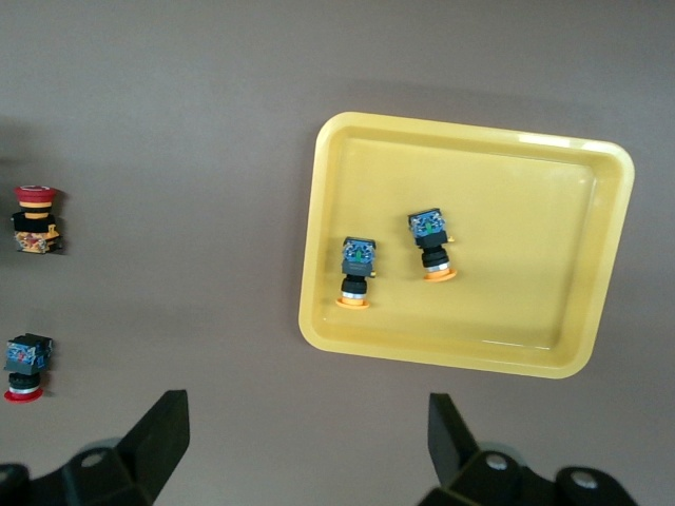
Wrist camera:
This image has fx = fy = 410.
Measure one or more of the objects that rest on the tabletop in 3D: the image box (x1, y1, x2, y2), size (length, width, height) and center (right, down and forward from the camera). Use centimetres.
1. yellow plastic tray: [298, 113, 634, 378], [33.2, 26.5, 2.6], [13.3, -0.3, 45.5] cm

